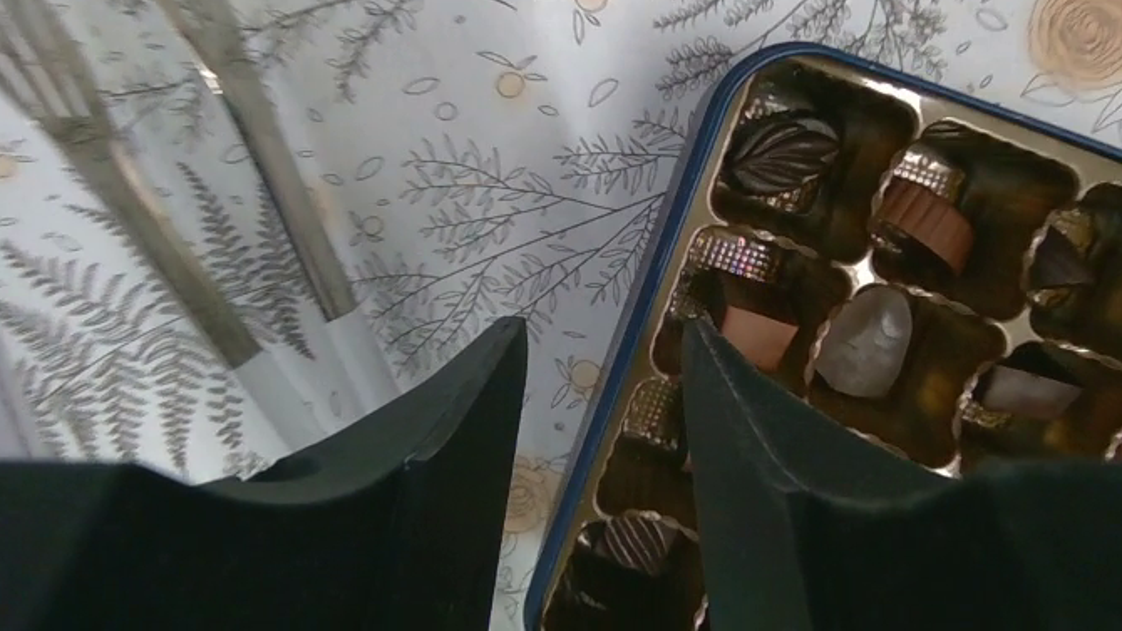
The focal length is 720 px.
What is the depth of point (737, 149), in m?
0.206
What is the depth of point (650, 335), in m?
0.183
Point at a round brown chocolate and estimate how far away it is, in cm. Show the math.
Position in the image: (915, 211)
Opposite edges: (885, 192), (971, 250)
Size in pixels = sqrt((971 - 885)^2 + (250 - 192)^2) = 104 px
True size ≈ 2.8 cm
Depth = focal length * true size / size in pixels = 720 * 2.8 / 104 = 19.4 cm
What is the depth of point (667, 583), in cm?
20.2
